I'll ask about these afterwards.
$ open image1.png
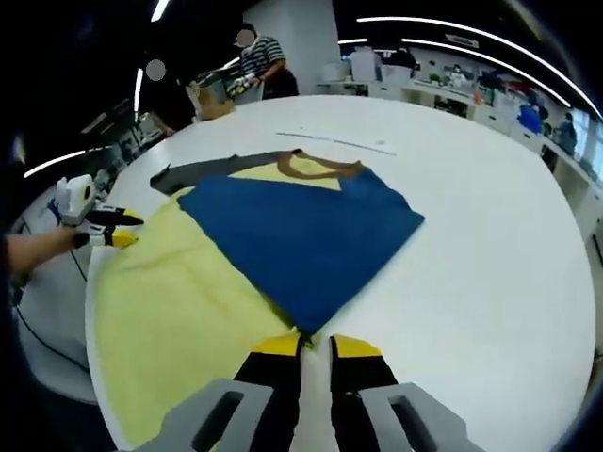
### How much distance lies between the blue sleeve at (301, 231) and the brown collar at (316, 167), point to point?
My estimate is 121 mm.

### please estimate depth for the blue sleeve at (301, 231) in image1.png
Approximately 180 mm.

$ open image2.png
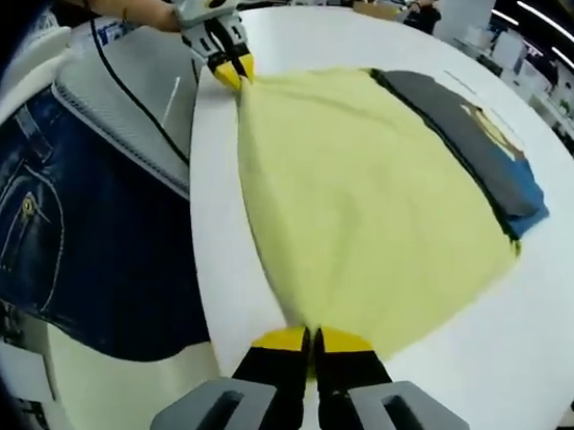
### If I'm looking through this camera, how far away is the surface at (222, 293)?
136 mm.

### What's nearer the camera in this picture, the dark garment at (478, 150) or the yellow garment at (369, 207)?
the yellow garment

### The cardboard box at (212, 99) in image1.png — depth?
The depth is 913 mm.

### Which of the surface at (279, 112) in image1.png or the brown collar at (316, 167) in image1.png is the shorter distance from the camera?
The brown collar at (316, 167) in image1.png.

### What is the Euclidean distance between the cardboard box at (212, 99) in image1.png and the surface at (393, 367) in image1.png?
roughly 1440 mm

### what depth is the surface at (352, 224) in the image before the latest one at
The surface at (352, 224) in the image before the latest one sits about 175 mm away.

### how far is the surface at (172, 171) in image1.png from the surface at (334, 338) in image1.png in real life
Approximately 536 mm.

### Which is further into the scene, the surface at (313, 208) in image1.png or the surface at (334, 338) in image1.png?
The surface at (313, 208) in image1.png is farther.

